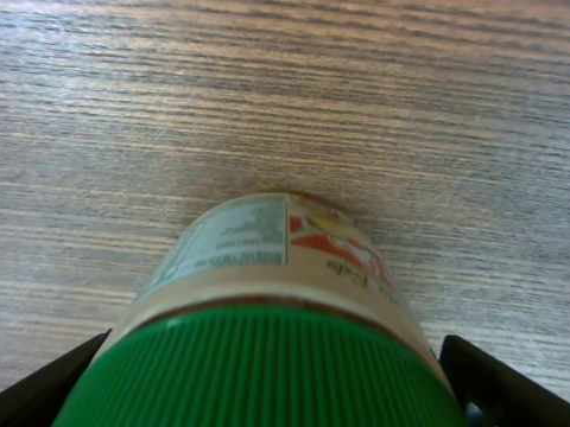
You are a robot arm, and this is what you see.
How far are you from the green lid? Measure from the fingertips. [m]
Approx. 0.044 m.
